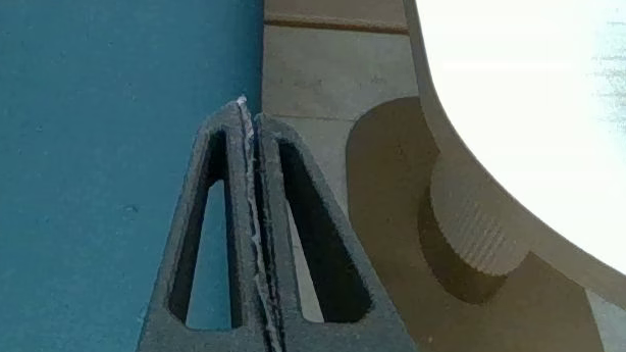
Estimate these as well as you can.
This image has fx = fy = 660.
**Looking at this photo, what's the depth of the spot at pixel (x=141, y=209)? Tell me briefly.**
The estimated depth of the spot at pixel (x=141, y=209) from the camera is 28.2 in.

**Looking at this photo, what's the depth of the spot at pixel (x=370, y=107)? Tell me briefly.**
The estimated depth of the spot at pixel (x=370, y=107) from the camera is 66.0 in.

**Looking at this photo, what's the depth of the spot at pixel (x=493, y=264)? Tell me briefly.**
The estimated depth of the spot at pixel (x=493, y=264) from the camera is 46.1 in.

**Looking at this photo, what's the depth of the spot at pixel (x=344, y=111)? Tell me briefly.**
The estimated depth of the spot at pixel (x=344, y=111) from the camera is 65.4 in.

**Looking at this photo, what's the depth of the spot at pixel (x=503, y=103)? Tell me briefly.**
The estimated depth of the spot at pixel (x=503, y=103) from the camera is 15.9 in.

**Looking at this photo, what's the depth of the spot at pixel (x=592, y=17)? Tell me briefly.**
The estimated depth of the spot at pixel (x=592, y=17) from the camera is 18.6 in.

